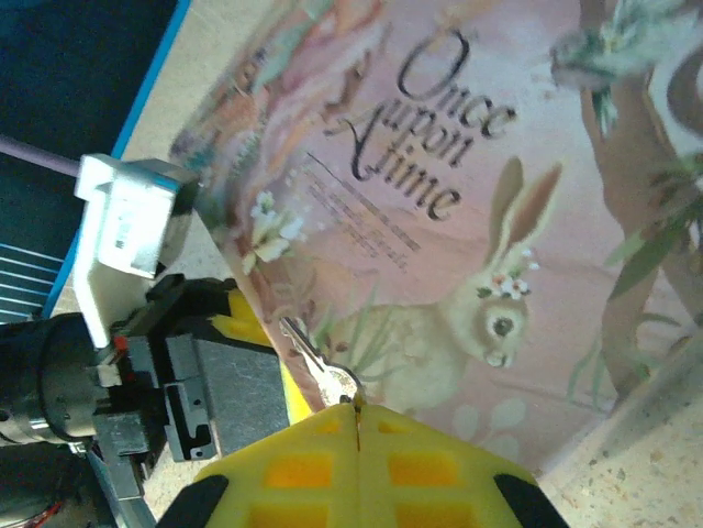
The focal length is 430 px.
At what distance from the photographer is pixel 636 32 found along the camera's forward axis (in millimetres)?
104

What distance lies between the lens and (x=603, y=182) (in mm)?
100

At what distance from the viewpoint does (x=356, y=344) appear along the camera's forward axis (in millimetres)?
124

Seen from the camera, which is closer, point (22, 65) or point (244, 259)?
point (244, 259)

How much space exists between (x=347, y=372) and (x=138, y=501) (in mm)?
304

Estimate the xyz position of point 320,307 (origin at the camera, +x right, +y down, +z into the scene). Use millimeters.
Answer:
(-11, 12, 138)

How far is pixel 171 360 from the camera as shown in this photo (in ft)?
0.55

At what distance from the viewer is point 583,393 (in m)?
0.09

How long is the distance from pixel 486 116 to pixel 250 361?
0.389 feet

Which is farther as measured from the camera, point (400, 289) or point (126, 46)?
point (126, 46)

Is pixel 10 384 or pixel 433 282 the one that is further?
pixel 10 384

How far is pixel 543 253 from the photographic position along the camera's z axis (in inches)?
4.12

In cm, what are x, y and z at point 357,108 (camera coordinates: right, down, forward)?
(0.2, -5.6, 14.9)

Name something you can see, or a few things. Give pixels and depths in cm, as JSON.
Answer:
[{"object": "key", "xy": [316, 365], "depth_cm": 13.4}]

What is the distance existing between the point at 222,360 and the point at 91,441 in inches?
3.40

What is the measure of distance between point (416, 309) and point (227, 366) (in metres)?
0.09

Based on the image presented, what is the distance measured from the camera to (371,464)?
67 millimetres

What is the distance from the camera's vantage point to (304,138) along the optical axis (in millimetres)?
161
